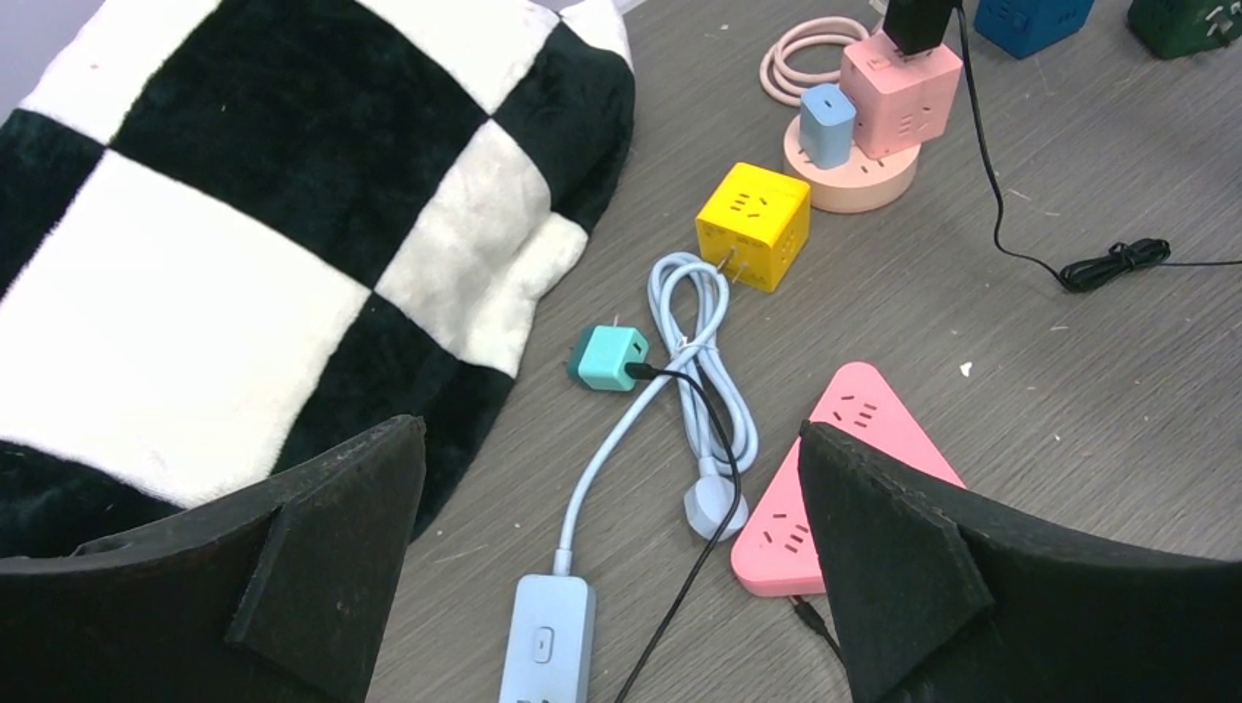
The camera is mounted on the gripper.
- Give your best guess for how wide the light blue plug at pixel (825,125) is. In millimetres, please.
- About 37 mm.
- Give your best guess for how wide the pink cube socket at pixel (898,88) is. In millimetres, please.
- About 76 mm.
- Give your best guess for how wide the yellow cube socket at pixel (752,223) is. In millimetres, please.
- About 76 mm.
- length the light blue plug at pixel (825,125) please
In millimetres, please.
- Roughly 58 mm at its longest.
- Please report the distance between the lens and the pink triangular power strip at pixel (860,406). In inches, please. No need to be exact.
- Estimated at 15 in.
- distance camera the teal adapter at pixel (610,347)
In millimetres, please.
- Around 430 mm.
